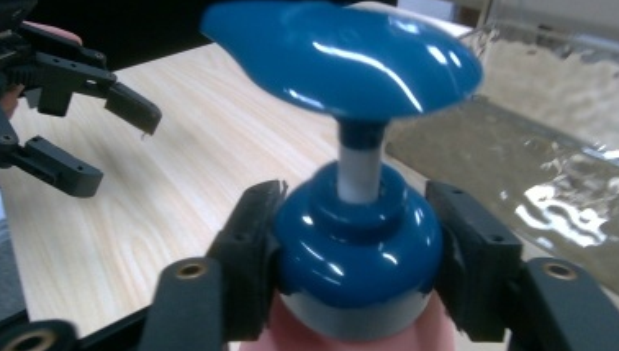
Q1. From where the camera is, is the point at (x=347, y=241) the more distant one compared to the point at (x=126, y=312)?
a: No
b: Yes
A1. a

Q2. depth of the point at (x=380, y=317)
a: 0.067 m
b: 0.123 m
A2. a

Q3. Not the pixel distance, the real one: how far is the point at (x=66, y=66) from the point at (x=564, y=138)?
a: 0.187 m
b: 0.399 m
c: 0.851 m
A3. b

Q4. Which is closer: the point at (x=66, y=66), the point at (x=564, y=138)?
a: the point at (x=66, y=66)
b: the point at (x=564, y=138)
A4. a

Q5. Does the point at (x=370, y=269) or the point at (x=102, y=71) sit farther from the camera?
a: the point at (x=102, y=71)
b: the point at (x=370, y=269)
A5. a

Q6. Can you measure the point at (x=102, y=71) to the point at (x=347, y=241)?
a: 0.142 m
b: 0.512 m
c: 0.269 m
A6. c

